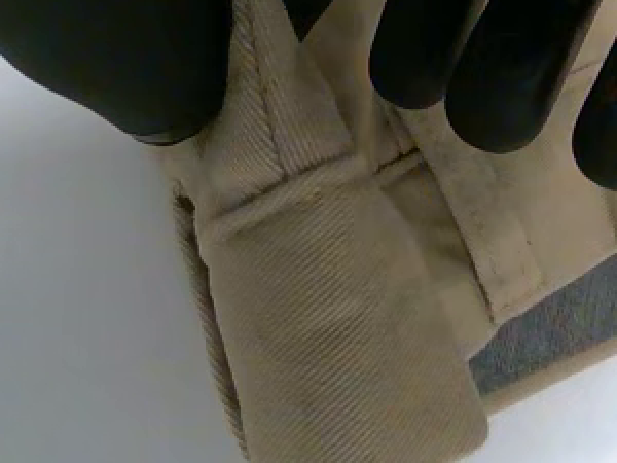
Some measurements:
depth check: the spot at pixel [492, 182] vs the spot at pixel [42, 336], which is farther spot at pixel [492, 182]
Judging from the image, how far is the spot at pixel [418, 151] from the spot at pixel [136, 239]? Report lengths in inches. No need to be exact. 2
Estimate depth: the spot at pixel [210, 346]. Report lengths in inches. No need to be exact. 6
